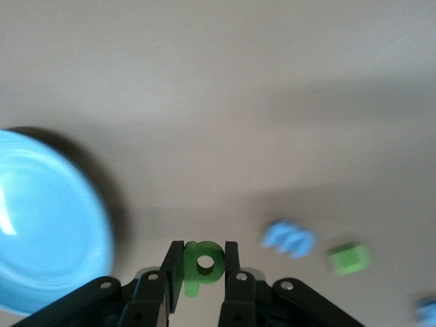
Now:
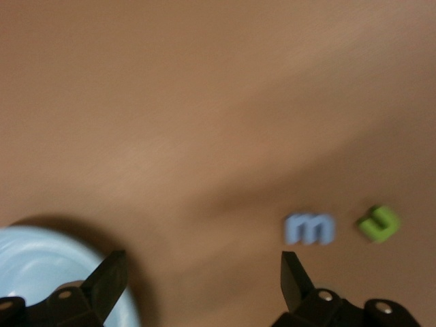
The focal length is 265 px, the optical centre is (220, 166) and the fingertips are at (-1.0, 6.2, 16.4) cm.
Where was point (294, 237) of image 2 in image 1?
[270, 242]
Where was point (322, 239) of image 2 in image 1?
[295, 252]
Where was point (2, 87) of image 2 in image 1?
out of view
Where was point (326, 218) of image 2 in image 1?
[310, 235]
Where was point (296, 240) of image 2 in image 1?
[270, 245]
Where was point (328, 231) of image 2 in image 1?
[305, 247]
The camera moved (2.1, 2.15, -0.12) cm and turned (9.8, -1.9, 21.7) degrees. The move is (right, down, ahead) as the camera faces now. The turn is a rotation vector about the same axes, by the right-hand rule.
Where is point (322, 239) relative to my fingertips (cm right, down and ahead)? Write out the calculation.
Match in image 1: (295, 252)
Lens distortion: small
With the camera's turn undone = (295, 252) rotated by (-9.8, 1.9, -21.7) degrees = (347, 266)
Disparity in y = 266 − 239 = 27 px
Pixels from centre = 266 − 166 = 100 px
Depth = (focal length × move down − pixels from centre × move ahead) ÷ disparity = (265 × 2.15 − 100 × (-0.12)) ÷ 27 = (569.75 − (-12)) ÷ 27 = 581.75 ÷ 27 = 21.5 cm
Right of the camera = (x − centre x) × depth ÷ focal length = (322 − 220) × 21.5 ÷ 265 = 8.3 cm
Down from the camera = (y − centre y) × depth ÷ focal length = (239 − 166) × 21.5 ÷ 265 = 5.9 cm
From the fingertips = (right, down, depth) − fingertips = (8.3, 5.9, 21.5) − (-1.0, 6.2, 16.4) = (9.3, -0.3, 5.1) cm
Between the fingers? no
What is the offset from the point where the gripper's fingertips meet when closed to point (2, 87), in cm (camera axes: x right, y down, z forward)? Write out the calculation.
Match in image 1: out of view, so can't triangulate
Estimated depth ≈ 23.2 cm
Right of the camera ≈ -19.3 cm
Down from the camera ≈ -7.0 cm
From the fingertips = (right, down, depth) − fingertips = (-19.3, -7.0, 23.2) − (-1.0, 6.2, 16.4) = (-18.3, -13.2, 6.8) cm
Between the fingers? no
